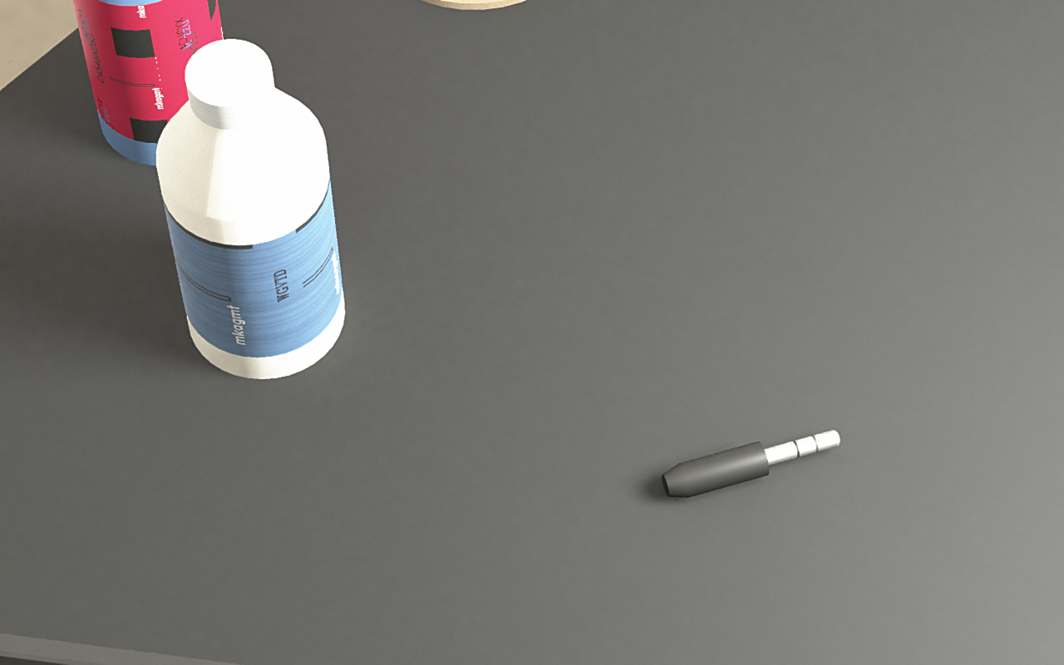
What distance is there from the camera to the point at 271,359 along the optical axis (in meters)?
1.03

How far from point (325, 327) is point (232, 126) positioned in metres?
0.12

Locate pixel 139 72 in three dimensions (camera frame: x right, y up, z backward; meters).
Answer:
(-0.153, 0.101, -1.052)

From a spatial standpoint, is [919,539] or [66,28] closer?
[919,539]

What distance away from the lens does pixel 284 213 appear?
0.96m

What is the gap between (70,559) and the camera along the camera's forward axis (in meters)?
1.00

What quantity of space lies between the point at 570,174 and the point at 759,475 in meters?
0.16

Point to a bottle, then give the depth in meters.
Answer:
(250, 217), 0.957 meters

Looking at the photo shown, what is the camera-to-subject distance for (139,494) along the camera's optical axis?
3.327 feet

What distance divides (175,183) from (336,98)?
171mm

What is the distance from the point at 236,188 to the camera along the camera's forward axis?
95.2 centimetres

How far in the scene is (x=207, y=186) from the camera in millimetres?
954

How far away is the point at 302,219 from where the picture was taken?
973 mm

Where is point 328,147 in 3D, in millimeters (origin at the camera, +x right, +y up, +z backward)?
(-83, 76, -1106)

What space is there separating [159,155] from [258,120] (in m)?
0.05

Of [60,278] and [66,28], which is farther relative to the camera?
[66,28]

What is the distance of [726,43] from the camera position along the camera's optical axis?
1.14 meters

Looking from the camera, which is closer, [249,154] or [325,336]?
[249,154]
